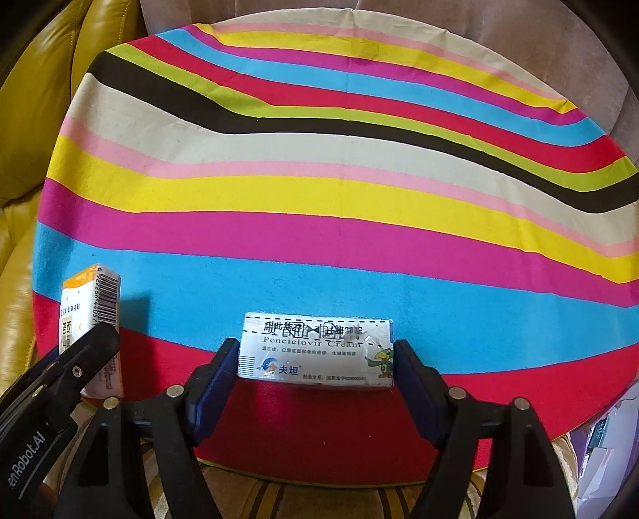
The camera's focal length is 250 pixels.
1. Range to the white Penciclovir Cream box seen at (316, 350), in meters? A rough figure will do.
~0.11 m
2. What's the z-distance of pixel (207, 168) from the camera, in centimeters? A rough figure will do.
~21 cm
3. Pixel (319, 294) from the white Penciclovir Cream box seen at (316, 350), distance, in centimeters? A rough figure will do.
~5 cm
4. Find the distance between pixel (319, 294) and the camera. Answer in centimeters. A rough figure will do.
~15 cm
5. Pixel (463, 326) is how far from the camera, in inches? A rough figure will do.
~5 in
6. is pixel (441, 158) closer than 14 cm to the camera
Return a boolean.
false
